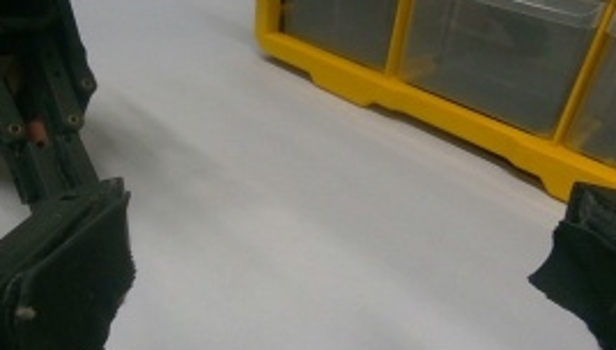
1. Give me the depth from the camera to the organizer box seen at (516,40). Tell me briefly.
Its depth is about 0.291 m.
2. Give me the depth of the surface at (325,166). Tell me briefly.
Its depth is about 0.297 m.
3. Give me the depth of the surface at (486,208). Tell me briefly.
Its depth is about 0.275 m.
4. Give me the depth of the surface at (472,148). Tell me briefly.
Its depth is about 0.334 m.
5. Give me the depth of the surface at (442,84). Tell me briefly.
Its depth is about 0.335 m.
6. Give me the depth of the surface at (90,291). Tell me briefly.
Its depth is about 0.075 m.
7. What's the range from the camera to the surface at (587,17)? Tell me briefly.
It's roughly 0.254 m from the lens.
